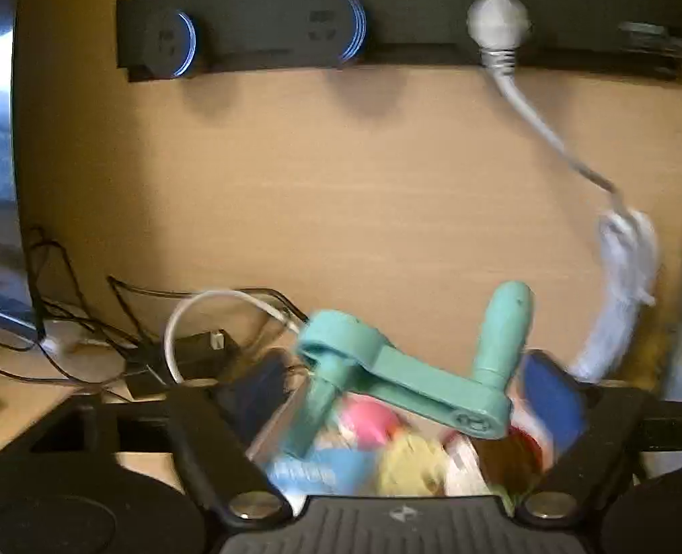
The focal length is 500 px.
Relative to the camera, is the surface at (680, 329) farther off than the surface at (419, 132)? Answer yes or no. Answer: no
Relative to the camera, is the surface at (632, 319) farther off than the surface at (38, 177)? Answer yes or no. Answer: no
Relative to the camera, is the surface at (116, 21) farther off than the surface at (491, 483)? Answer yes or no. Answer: yes
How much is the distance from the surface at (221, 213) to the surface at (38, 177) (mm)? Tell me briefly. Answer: I get 295 millimetres.
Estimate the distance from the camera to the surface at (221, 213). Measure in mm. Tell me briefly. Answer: That's 477 millimetres.
